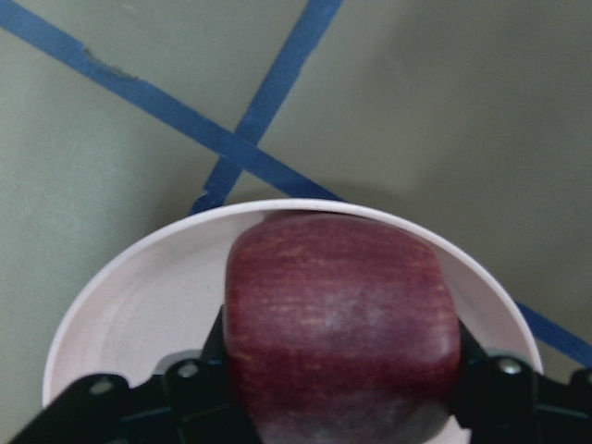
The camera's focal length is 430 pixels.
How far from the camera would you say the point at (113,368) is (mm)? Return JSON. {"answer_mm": 179}
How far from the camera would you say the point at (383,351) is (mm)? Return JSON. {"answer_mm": 115}
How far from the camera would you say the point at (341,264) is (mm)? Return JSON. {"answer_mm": 122}
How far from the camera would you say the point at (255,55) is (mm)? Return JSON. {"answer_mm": 148}
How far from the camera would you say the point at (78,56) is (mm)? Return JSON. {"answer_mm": 148}
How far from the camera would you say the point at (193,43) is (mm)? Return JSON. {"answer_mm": 147}
